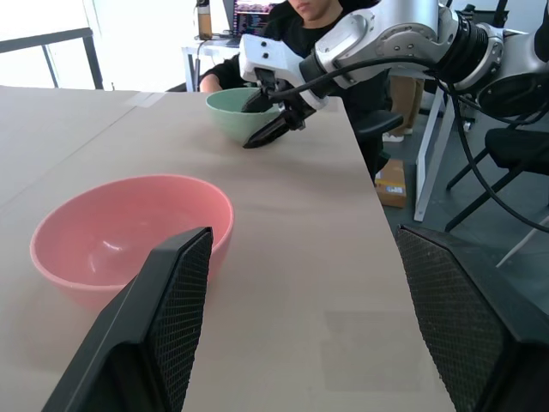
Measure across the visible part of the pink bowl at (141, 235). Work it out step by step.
True size ≈ 13.4 cm
Endpoints: (35, 266), (232, 210)
Apparent size = √((232 − 35)² + (266 − 210)²) = 205 px
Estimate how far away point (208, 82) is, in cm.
94.6
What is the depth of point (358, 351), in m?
0.228
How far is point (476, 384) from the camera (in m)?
0.065
